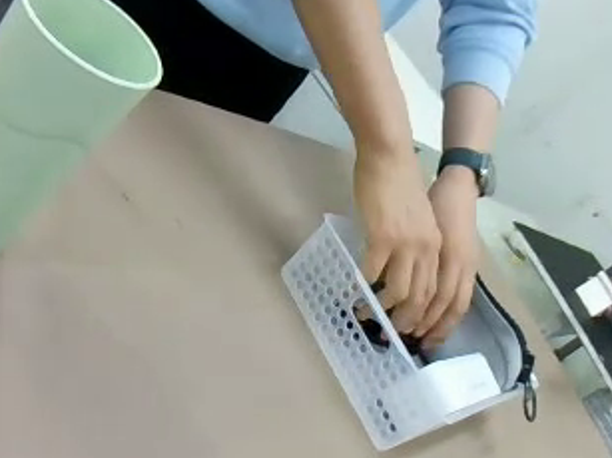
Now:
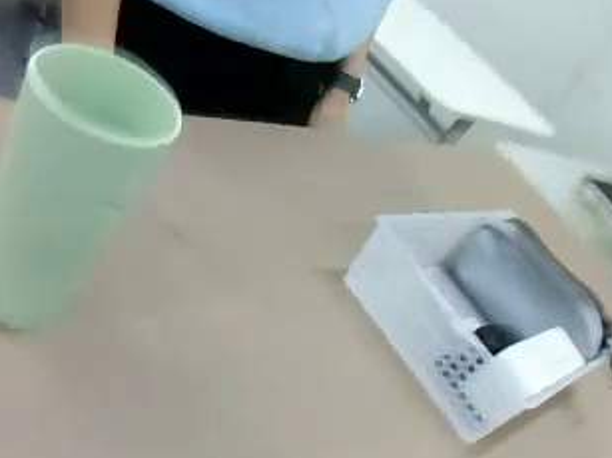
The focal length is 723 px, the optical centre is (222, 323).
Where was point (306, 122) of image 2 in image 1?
[268, 120]
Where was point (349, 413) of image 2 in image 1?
[271, 400]
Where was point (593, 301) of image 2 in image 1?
[516, 334]
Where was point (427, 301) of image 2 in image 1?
[361, 304]
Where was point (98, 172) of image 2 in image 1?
[74, 106]
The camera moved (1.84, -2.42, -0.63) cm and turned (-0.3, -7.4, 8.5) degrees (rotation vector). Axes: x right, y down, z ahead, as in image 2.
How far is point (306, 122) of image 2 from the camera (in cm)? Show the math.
In image 1: (268, 120)
Lens distortion: too large to triangulate
Depth by eye ≈ 93.2 cm
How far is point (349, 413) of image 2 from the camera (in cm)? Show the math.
In image 1: (271, 400)
Lens distortion: small
Corrected for the turn = (271, 400) rotated by (0.3, 7.4, -8.5) degrees = (377, 382)
Parallax in y = 382 − 413 = -31 px
Pixels from centre = 382 − 323 = 59 px
Depth = (focal length × move down − pixels from centre × move ahead) / parallax = (723 × (-2.42) − 59 × (-0.63)) / (-31) = (-1749.66 − (-37.17)) / (-31) = -1712.49 / (-31) = 55.2 cm
